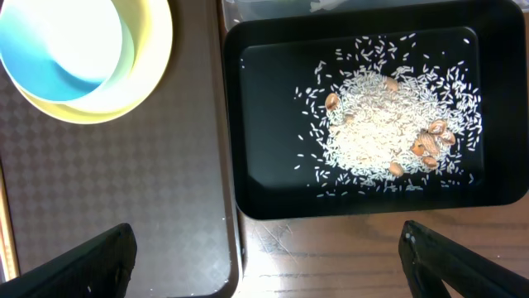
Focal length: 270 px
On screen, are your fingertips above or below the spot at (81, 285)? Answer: In the photo, the fingertips are above the spot at (81, 285).
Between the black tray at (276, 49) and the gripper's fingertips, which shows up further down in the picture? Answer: In the picture, the gripper's fingertips appear further down.
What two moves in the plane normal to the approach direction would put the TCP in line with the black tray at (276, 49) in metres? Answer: 0.014 m to the right and 0.048 m up to line up with the black tray at (276, 49).
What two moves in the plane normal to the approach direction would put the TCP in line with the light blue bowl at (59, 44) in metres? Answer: 0.224 m to the left and 0.053 m up to line up with the light blue bowl at (59, 44).
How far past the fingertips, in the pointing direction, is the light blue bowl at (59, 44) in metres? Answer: Looks like 0.239 m.
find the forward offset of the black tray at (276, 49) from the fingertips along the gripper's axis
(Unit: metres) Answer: 0.231 m in the pointing direction.
